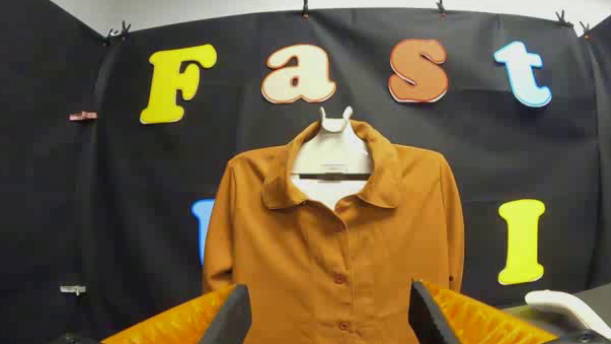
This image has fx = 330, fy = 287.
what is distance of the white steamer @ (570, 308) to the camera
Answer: I'd say 0.387 meters.
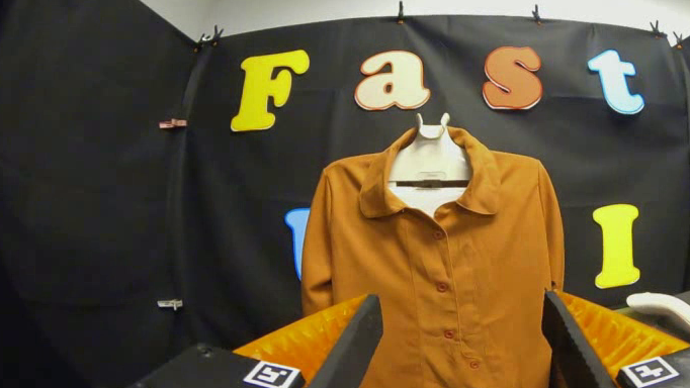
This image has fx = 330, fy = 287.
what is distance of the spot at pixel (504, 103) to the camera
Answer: I'd say 0.904 meters.
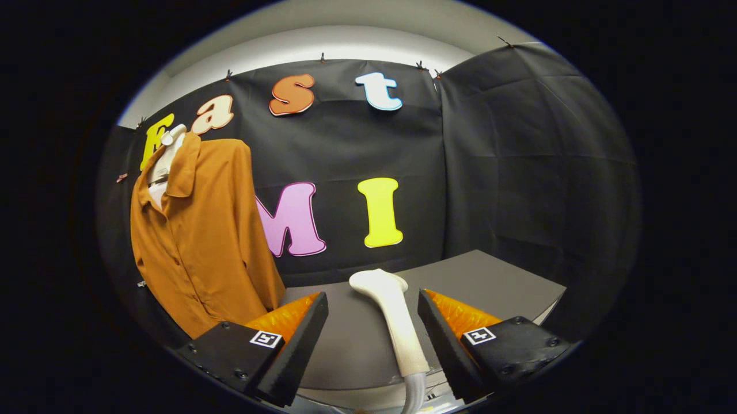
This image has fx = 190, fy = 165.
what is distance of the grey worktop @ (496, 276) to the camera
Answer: I'd say 0.317 meters.
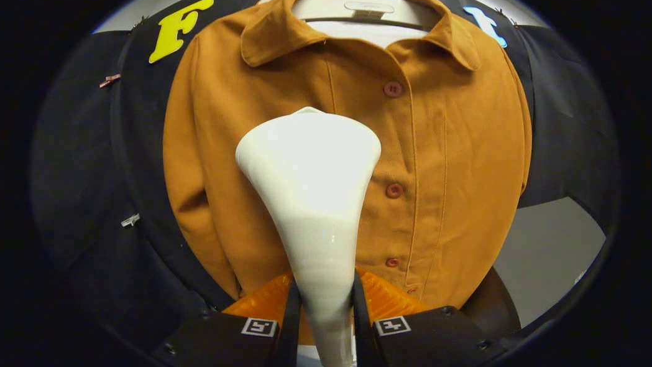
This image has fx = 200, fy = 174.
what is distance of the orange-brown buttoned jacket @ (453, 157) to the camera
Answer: I'd say 0.163 meters.
